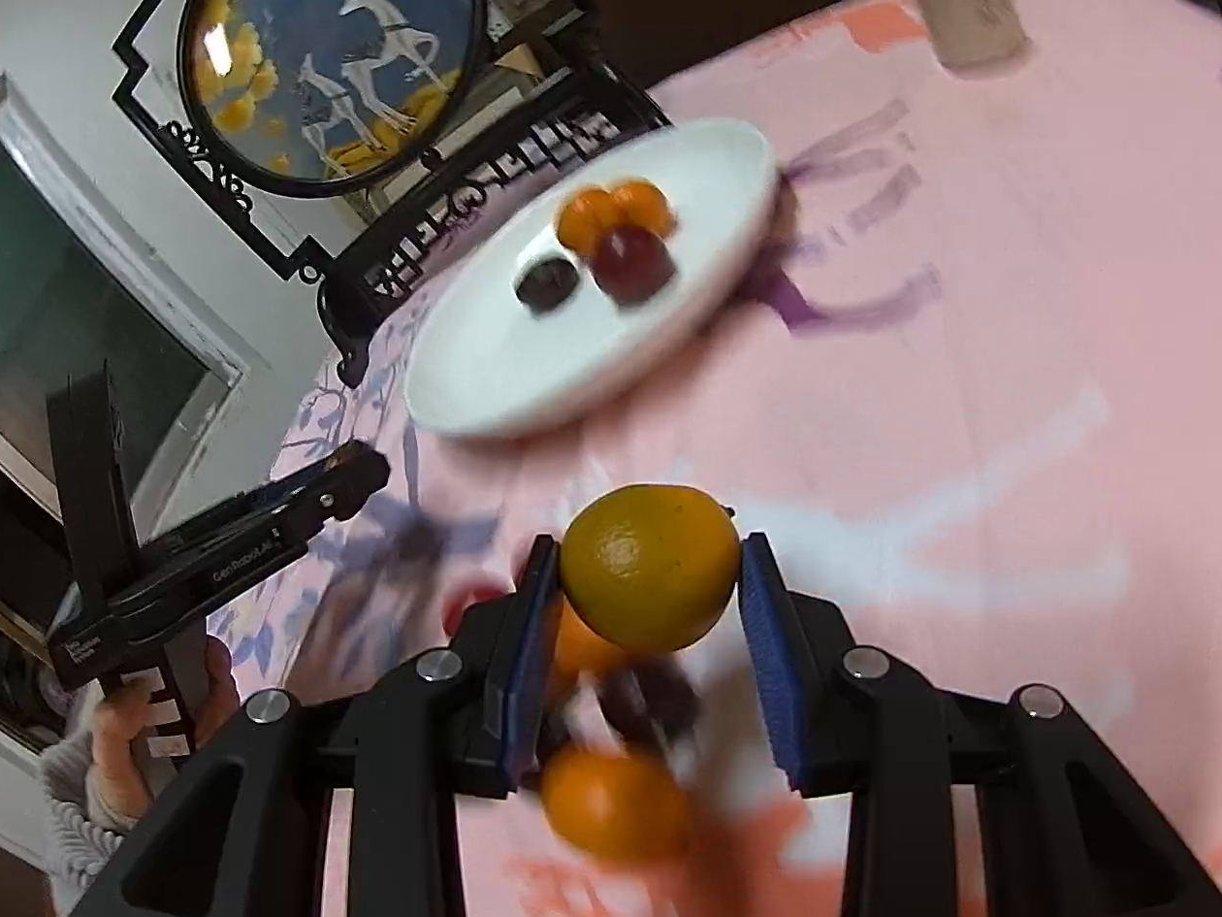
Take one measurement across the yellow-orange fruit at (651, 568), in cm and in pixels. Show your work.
Real size ~ 3.4 cm
Endpoints: (651, 484), (651, 654)
Size in pixels = 654 - 484 = 170 px
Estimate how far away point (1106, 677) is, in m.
0.101
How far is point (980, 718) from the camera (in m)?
0.065
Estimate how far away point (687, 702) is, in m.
0.156
